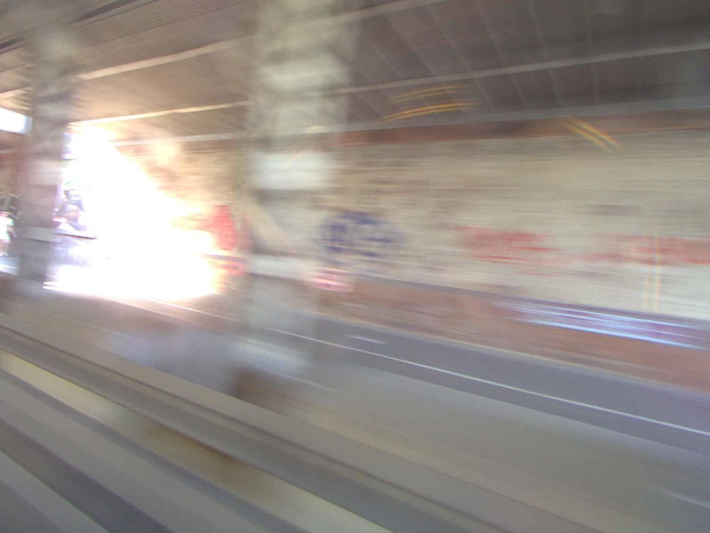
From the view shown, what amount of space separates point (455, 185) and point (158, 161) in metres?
9.90

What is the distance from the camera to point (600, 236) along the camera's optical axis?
741 cm

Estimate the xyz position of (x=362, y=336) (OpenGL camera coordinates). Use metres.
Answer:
(0.14, -1.25, -8.07)

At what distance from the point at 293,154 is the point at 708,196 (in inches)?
268

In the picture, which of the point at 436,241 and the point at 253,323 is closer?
the point at 253,323

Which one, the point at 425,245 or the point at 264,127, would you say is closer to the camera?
the point at 264,127

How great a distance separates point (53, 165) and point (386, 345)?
5.15m

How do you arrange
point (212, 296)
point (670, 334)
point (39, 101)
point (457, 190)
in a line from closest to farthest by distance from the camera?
point (39, 101) < point (670, 334) < point (457, 190) < point (212, 296)

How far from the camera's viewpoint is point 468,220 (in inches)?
339

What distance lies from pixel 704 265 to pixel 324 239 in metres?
7.16

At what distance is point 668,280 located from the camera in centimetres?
688

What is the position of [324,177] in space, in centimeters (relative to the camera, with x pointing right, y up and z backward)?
(-73, 203, -1054)

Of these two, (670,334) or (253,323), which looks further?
(670,334)

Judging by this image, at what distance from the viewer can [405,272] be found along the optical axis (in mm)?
9270

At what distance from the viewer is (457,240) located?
8.72 metres

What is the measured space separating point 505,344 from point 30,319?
7.02m

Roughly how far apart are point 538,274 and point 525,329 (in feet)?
3.24

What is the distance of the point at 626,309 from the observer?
7.15 meters

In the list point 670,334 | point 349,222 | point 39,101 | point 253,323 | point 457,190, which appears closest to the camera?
point 253,323

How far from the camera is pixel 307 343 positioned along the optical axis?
270 inches

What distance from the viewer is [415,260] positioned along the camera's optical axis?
917cm

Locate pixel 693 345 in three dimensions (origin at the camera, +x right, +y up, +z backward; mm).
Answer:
(5137, -1156, -6570)

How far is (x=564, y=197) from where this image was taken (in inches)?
305
